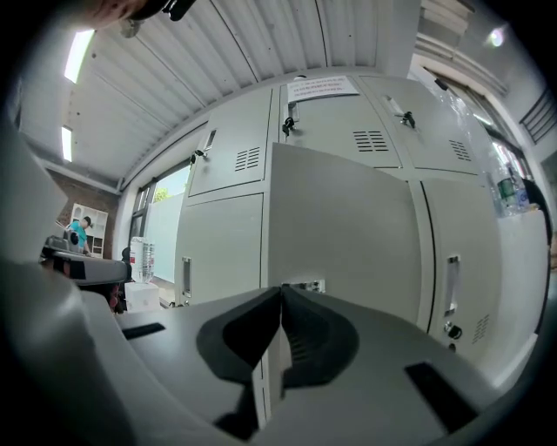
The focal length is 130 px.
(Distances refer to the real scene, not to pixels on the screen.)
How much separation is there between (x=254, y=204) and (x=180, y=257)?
27.1 centimetres

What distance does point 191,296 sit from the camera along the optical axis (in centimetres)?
27.8

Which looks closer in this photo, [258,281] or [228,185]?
[258,281]

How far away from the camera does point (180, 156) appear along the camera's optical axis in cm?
164.1

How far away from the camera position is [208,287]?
0.874 feet

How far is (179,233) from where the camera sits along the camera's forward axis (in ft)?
1.103

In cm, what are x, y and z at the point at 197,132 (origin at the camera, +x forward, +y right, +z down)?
(129.0, -103.0, -112.7)

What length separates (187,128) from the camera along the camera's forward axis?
128.3 cm

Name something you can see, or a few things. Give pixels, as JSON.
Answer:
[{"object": "door", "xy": [340, 227]}]

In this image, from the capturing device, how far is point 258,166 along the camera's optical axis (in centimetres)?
29.1

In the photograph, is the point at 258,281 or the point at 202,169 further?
the point at 202,169

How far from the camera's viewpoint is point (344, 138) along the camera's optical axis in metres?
0.242

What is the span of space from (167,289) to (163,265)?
415 mm

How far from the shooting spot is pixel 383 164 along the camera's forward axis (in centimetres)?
20.6

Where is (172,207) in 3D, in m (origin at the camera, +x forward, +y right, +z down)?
(1.643, -1.617, -0.231)

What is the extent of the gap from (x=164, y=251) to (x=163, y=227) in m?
0.385

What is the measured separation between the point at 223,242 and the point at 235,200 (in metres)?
0.098
